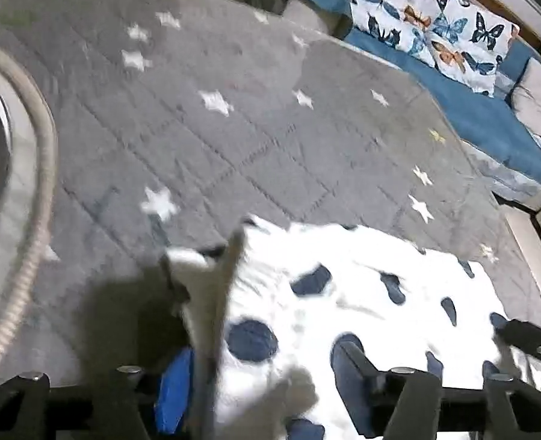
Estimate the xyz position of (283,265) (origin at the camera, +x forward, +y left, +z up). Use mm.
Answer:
(184, -5, -19)

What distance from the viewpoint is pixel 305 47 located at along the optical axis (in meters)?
0.488

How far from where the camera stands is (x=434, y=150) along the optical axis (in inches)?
18.87

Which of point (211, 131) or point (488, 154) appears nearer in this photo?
point (211, 131)

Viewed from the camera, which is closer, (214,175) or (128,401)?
(128,401)

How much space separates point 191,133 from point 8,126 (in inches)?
4.88

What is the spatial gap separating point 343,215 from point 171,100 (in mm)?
150

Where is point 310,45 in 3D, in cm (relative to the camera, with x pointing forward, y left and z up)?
(50.1, -4.7, 20.7)

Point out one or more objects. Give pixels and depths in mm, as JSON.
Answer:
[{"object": "grey star-patterned table cover", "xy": [203, 132], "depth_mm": 307}]

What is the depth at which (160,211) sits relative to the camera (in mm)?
245

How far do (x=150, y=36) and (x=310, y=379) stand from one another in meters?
0.317

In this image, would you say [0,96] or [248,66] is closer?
[0,96]

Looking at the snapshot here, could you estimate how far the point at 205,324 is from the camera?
16.5 cm

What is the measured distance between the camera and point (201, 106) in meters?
0.325

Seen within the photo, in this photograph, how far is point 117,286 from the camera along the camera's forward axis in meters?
0.204

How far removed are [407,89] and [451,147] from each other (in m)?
0.106

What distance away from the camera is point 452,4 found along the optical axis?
1.924 metres

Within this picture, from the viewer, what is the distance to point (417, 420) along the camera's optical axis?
0.256 feet
